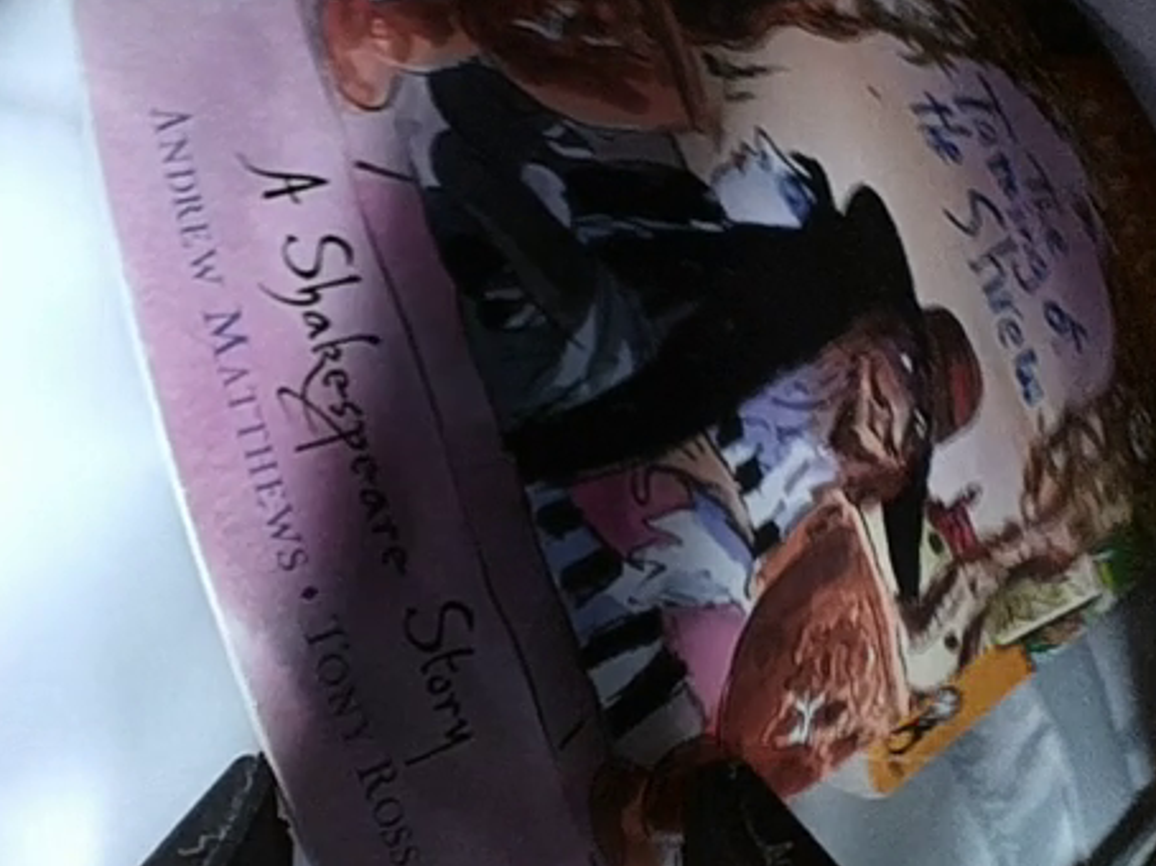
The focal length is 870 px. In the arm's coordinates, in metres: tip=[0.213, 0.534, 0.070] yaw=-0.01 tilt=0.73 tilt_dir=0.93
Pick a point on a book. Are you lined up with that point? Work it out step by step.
Book: at (696, 340)
Where the gripper would land, going straight down: (488, 799)
Error right in the picture ≈ 0.034 m
Error up in the picture ≈ 0.057 m
Picture right, in the arm's axes = (cos(yaw), sin(yaw)) = (cos(-0.01), sin(-0.01)) = (1.000, -0.010)
Picture up, in the arm's axes = (-sin(yaw), cos(yaw)) = (0.010, 1.000)
Move = error right * picture right + error up * picture up = 0.034 * (1.000, -0.010) + 0.057 * (0.010, 1.000) = (0.035, 0.057) m
New position = tip + move = (0.213, 0.534) + (0.035, 0.057) = (0.248, 0.591) m
Distance to move = sqrt(0.035^2 + 0.057^2) = 0.067 m
Lined up (within 0.02 m)? 0.067 >= 0.02, so no
